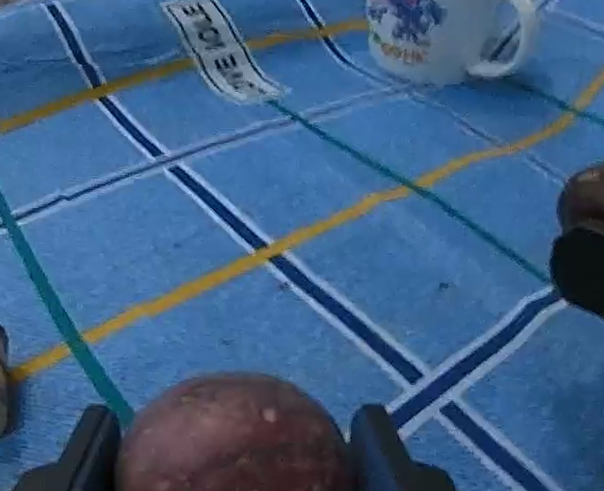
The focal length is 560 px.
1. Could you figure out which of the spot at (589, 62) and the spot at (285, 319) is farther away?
The spot at (589, 62) is farther.
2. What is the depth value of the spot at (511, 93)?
About 33.4 cm from the camera.
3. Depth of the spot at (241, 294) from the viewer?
That's 18.8 cm.
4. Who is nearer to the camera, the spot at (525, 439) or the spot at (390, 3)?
Closer: the spot at (525, 439)
